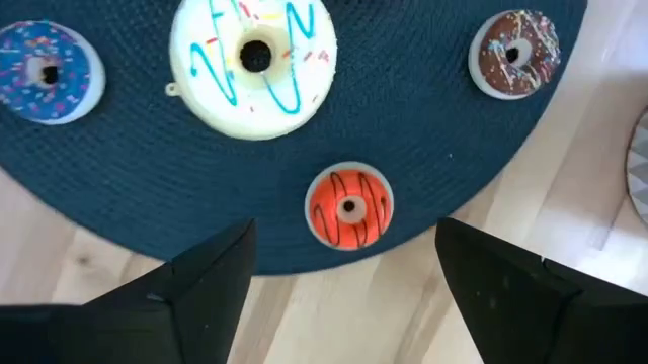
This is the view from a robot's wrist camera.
the orange-red donut located at (x=348, y=206) distance along gripper axis (cm) ... 6.9
